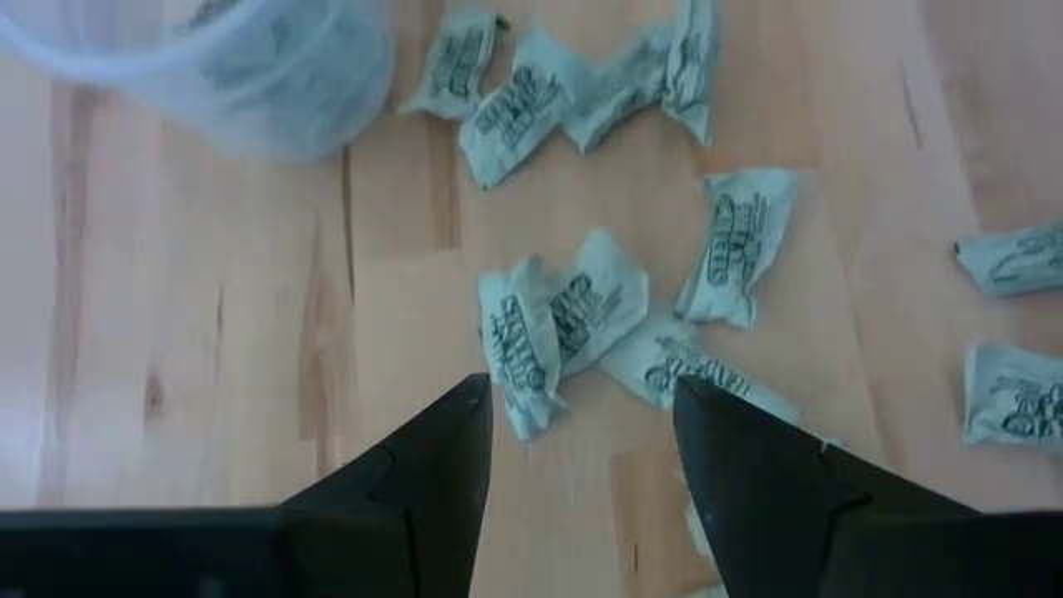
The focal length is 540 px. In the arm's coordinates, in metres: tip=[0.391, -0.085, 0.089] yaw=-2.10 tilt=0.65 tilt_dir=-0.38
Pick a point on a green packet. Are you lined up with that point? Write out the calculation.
Green packet: pixel (1014, 259)
Going straight down, the gripper lands at: (592, 428)
Gap right in the picture ≈ 0.134 m
Gap up in the picture ≈ 0.050 m
Picture right, in the arm's axes = (cos(yaw), sin(yaw)) = (cos(-2.10), sin(-2.10)) = (-0.505, -0.863)
Picture up, in the arm's axes = (-sin(yaw), cos(yaw)) = (0.863, -0.505)
Move = gap right · picture right + gap up · picture up = 0.134 · (-0.505, -0.863) + 0.050 · (0.863, -0.505) = (-0.025, -0.141) m
Goal = tip + move = (0.391, -0.085) + (-0.025, -0.141) = (0.366, -0.226) m
Distance to move = √((-0.025)² + (-0.141)²) = 0.143 m
Lined up (within 0.02 m)? 0.143 ≥ 0.02, so no
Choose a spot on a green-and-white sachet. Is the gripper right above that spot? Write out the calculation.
Green-and-white sachet: pixel (754, 193)
Going straight down, the gripper lands at: (592, 428)
Gap right in the picture ≈ 0.058 m
Gap up in the picture ≈ 0.078 m
Picture right, in the arm's axes = (cos(yaw), sin(yaw)) = (cos(-2.10), sin(-2.10)) = (-0.505, -0.863)
Picture up, in the arm's axes = (-sin(yaw), cos(yaw)) = (0.863, -0.505)
Move = gap right · picture right + gap up · picture up = 0.058 · (-0.505, -0.863) + 0.078 · (0.863, -0.505) = (0.038, -0.089) m
Goal = tip + move = (0.391, -0.085) + (0.038, -0.089) = (0.429, -0.174) m
Distance to move = √(0.038² + (-0.089)²) = 0.097 m
Lined up (within 0.02 m)? 0.097 ≥ 0.02, so no
